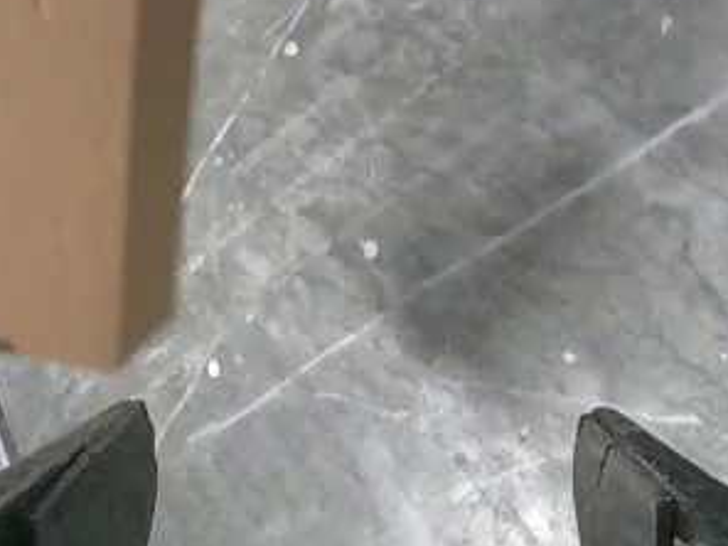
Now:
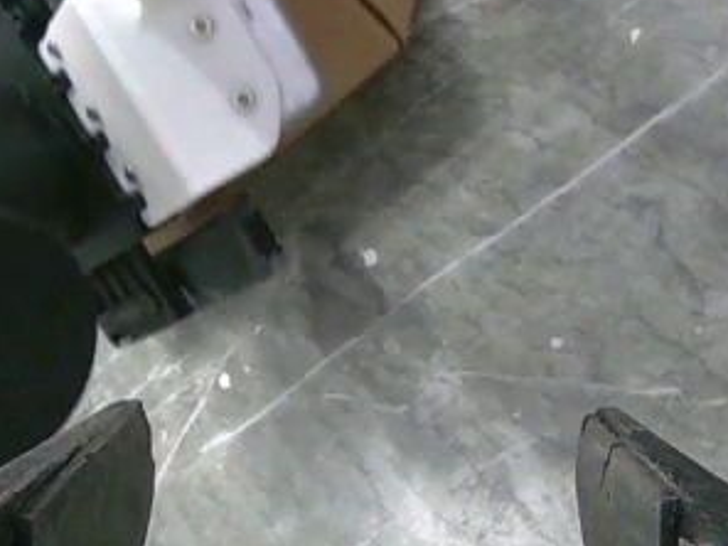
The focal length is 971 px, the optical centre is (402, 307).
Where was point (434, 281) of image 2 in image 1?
[438, 280]
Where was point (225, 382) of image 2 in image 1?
[214, 370]
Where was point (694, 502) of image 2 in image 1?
on the gripper
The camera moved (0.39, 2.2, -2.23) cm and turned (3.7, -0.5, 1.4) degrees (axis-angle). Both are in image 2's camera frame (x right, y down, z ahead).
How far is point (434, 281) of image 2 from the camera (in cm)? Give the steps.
Same point in image 1: (438, 280)
Lens distortion: small
Without the rotation = (438, 280) rotated by (-3.7, 0.5, -1.4) degrees = (447, 342)
Parallax in y = 342 - 281 = 61 px
Pixels from centre = 342 - 307 = 35 px
Depth = (focal length * move down - pixels from centre * move ahead) / parallax = (971 * 2.2 - 35 * (-2.23)) / 61 = (2136.2 - (-78.05)) / 61 = 2214.25 / 61 = 36.3 cm
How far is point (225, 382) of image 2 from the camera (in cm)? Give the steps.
Same point in image 1: (214, 370)
Lens distortion: small
Without the rotation = (214, 370) rotated by (-3.7, 0.5, -1.4) degrees = (224, 438)
Parallax in y = 438 - 382 = 56 px
Pixels from centre = 438 - 307 = 131 px
Depth = (focal length * move down - pixels from centre * move ahead) / parallax = (971 * 2.2 - 131 * (-2.23)) / 56 = (2136.2 - (-292.13)) / 56 = 2428.33 / 56 = 43.4 cm
